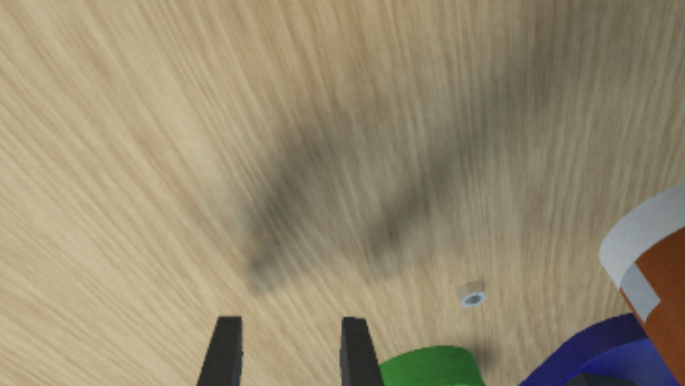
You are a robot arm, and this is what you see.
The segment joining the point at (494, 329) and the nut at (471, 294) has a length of 1.8 inches.
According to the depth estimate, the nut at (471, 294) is 8.4 inches from the camera.
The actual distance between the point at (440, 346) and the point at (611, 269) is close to 3.0 inches.
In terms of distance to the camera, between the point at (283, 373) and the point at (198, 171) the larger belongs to the point at (283, 373).
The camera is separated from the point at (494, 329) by 9.8 inches.
